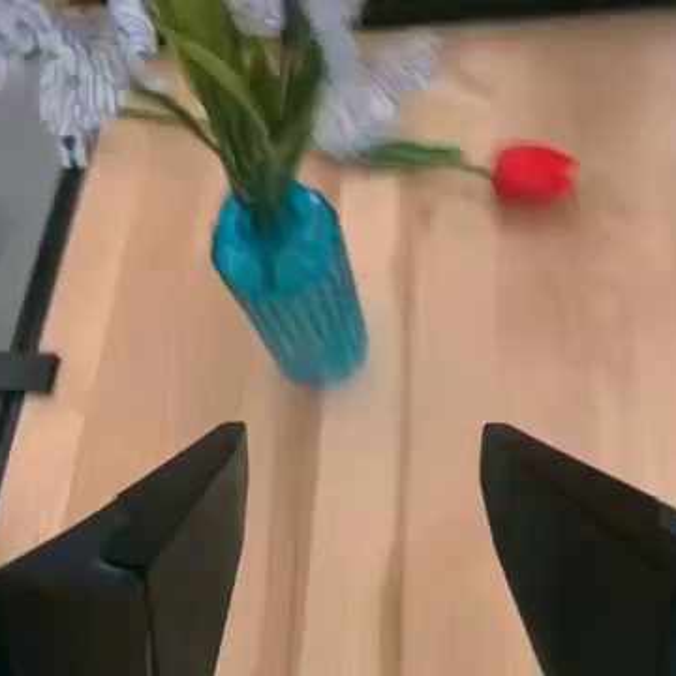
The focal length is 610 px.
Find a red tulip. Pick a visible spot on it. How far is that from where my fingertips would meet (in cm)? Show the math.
Where the fingertips would meet: pixel (370, 446), depth ≈ 10.9 cm
Red tulip: pixel (532, 168), depth ≈ 33.4 cm
Forward = object depth - fingertip depth = 33.4 - 10.9 = 22.5 cm
Right of the fingertips ≈ 11.1 cm
Down from the fingertips ≈ -11.5 cm
Distance = sqrt(forward^2 + right^2 + down^2) = sqrt(22.5^2 + 11.1^2 + (-11.5)^2) = 27.6 cm
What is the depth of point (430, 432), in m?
0.315
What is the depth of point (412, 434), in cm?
31.6
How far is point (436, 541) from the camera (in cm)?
29.5
